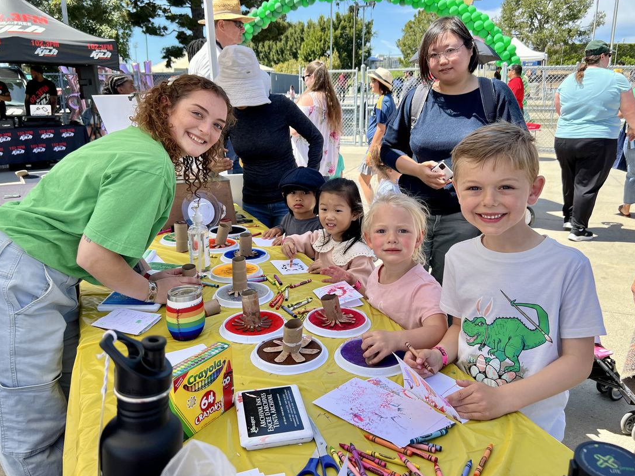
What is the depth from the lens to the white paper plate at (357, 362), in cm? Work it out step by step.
Opposite edges: (342, 343), (399, 373)
Real size across the line of sight ≈ 21.0 cm
Size in the image = sqrt((399 - 342)^2 + (373 - 343)^2) = 64 px
Focal length ≈ 440 px
Depth = focal length * real size / size in the image = 440 * 21.0 / 64 = 144.4 cm
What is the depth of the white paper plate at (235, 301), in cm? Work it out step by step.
Opposite edges: (213, 297), (273, 292)
Real size across the line of sight ≈ 27.6 cm
Size in the image = sqrt((273 - 213)^2 + (297 - 292)^2) = 60 px
Depth = focal length * real size / size in the image = 440 * 27.6 / 60 = 202.4 cm
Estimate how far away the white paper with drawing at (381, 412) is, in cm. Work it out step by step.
Opposite edges: (313, 402), (451, 423)
Real size across the line of sight ≈ 38.8 cm
Size in the image = sqrt((451 - 313)^2 + (423 - 402)^2) = 140 px
Depth = focal length * real size / size in the image = 440 * 38.8 / 140 = 121.9 cm
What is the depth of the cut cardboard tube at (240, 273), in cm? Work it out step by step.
Opposite edges: (239, 255), (239, 295)
Real size across the line of sight ≈ 18.3 cm
Size in the image = 295 - 255 = 40 px
Depth = focal length * real size / size in the image = 440 * 18.3 / 40 = 201.3 cm
